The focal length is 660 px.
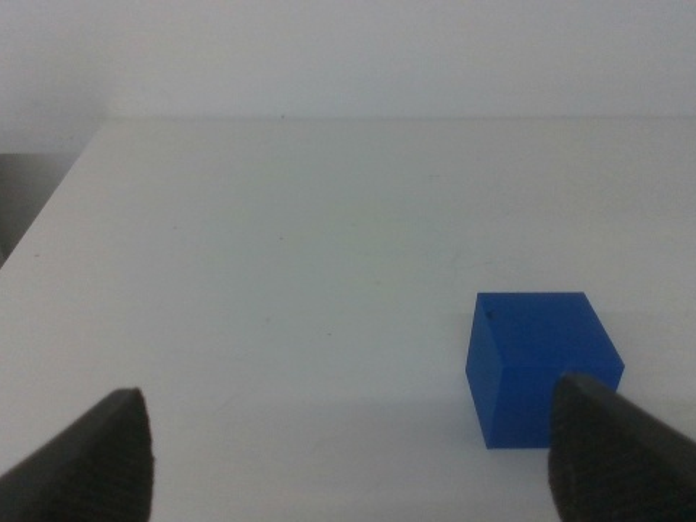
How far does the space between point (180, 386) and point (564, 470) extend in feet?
0.808

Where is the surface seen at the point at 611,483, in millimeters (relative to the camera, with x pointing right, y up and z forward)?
(38, -33, 97)

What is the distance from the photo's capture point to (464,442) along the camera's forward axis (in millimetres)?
298

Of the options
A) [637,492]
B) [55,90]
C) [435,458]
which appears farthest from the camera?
[55,90]

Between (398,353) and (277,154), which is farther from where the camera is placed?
(277,154)

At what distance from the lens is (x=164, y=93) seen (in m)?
0.602

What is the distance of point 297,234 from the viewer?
17.66 inches

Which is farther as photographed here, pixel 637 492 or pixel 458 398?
pixel 458 398

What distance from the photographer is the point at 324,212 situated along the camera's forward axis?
1.555 feet

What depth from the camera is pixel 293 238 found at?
1.454 ft

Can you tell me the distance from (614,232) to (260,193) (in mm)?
254

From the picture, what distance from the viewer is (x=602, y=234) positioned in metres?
0.452

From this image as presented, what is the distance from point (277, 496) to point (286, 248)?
0.192 m

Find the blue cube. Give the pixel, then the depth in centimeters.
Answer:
(541, 367), 26.8 centimeters

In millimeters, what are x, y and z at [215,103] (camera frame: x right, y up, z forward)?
(-123, 146, 608)

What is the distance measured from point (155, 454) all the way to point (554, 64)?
485 mm

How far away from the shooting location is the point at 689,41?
1.930 feet

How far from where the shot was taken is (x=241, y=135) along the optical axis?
592 mm
